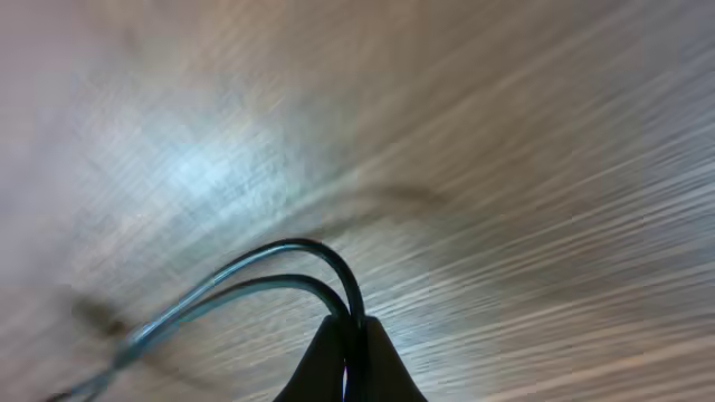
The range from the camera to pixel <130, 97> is 126 mm.
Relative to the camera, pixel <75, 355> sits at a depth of 188 mm.
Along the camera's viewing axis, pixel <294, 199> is 122 mm out.
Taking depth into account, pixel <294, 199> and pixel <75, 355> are 164 mm apart.
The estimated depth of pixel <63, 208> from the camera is 153 mm.
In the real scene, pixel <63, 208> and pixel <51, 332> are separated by 80 mm, point to point.
